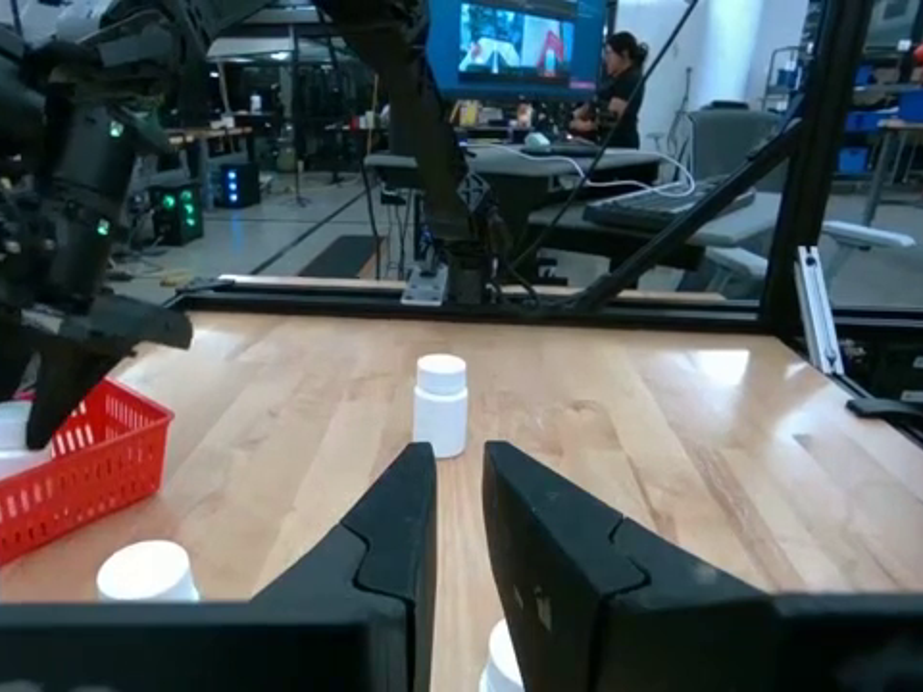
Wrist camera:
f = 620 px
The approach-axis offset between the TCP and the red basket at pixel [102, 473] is 24.5 cm.
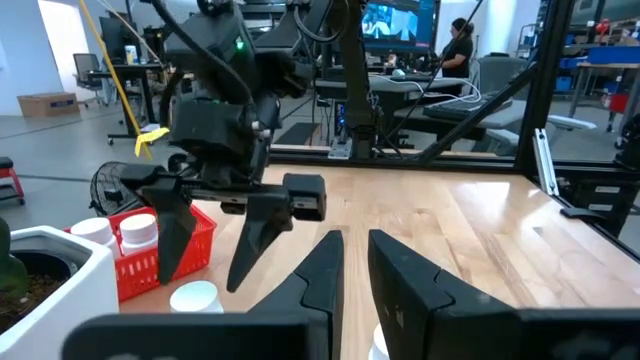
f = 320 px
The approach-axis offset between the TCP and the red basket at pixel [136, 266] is 19.7 cm.
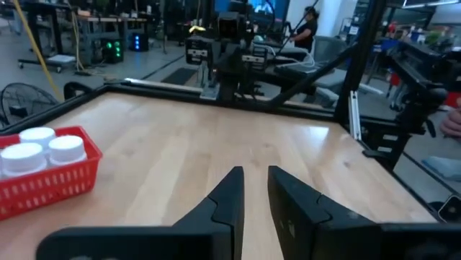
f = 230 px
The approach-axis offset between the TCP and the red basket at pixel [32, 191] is 13.6 cm.
